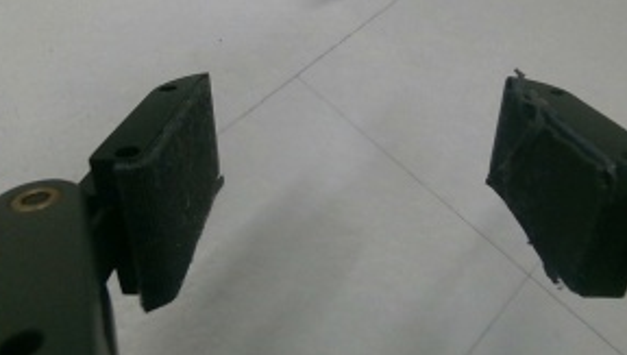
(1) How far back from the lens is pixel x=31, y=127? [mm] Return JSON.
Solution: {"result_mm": 145}
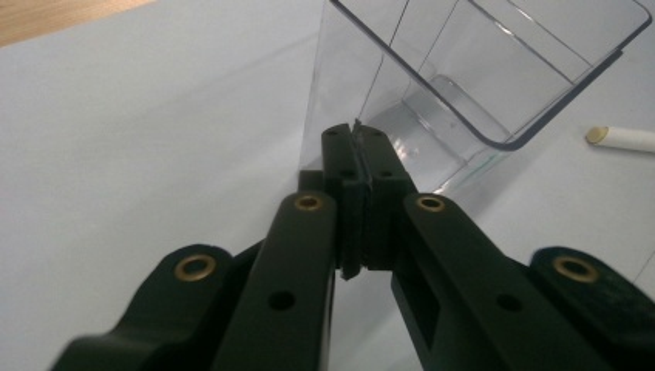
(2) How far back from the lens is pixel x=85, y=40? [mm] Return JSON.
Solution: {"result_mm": 189}
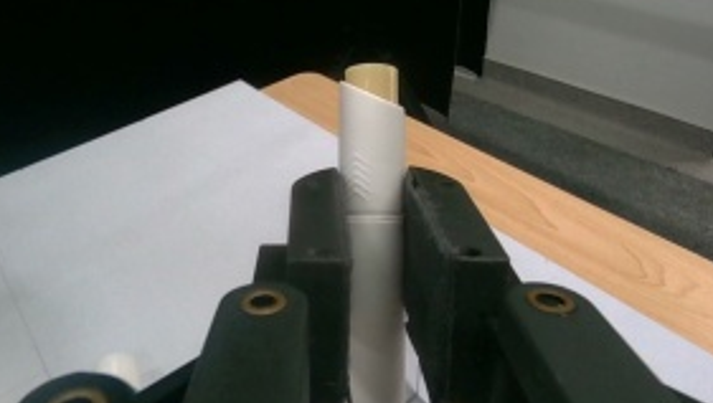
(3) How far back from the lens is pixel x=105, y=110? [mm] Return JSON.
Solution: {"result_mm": 949}
